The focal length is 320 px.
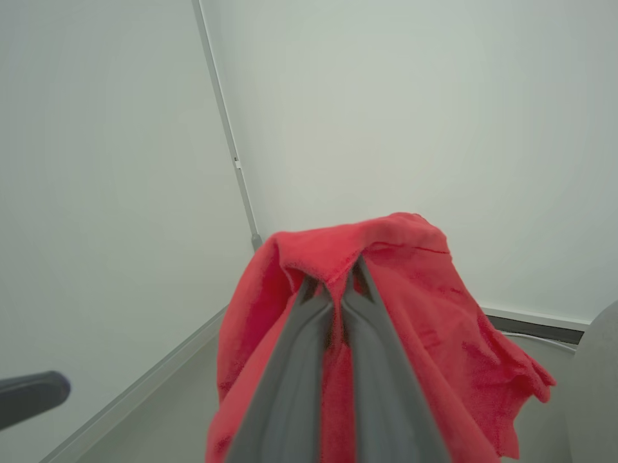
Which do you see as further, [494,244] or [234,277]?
[234,277]

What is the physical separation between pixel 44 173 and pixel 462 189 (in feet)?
2.742

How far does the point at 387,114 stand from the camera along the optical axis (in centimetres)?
70.9

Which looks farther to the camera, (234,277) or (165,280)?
(234,277)

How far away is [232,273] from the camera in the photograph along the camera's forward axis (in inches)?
39.12

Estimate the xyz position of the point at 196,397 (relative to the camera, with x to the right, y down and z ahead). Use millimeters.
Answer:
(-274, 407, 783)

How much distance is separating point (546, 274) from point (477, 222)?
0.617 feet

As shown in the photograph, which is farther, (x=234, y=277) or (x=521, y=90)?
(x=234, y=277)

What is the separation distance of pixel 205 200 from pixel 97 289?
1.091ft

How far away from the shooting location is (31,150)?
568 millimetres

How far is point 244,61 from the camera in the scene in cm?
83.8

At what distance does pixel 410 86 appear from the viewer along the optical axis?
2.159ft

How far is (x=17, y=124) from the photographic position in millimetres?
546

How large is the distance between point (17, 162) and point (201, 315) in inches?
21.61

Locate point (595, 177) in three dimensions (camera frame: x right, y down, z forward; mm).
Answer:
(539, -102, 550)

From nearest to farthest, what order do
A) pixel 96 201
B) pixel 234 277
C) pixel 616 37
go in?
pixel 616 37 → pixel 96 201 → pixel 234 277

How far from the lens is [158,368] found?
81.6 cm

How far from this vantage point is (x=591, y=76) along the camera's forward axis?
49.4 cm

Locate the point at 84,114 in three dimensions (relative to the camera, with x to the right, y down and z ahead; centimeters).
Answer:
(-44.3, -23.1, 63.1)

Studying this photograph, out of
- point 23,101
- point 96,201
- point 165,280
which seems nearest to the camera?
point 23,101

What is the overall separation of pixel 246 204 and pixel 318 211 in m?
0.247

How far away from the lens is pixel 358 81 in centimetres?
71.2

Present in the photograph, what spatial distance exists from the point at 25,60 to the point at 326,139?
0.606 m
